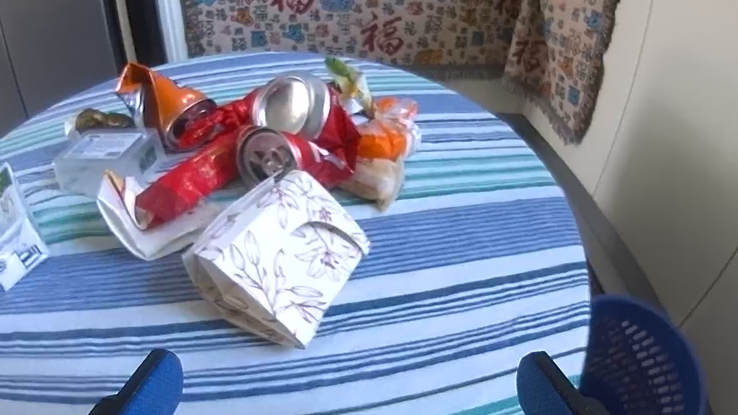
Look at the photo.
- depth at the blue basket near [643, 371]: 44.4 cm
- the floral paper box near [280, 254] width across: 8.2 cm
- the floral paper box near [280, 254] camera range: 18.2 cm
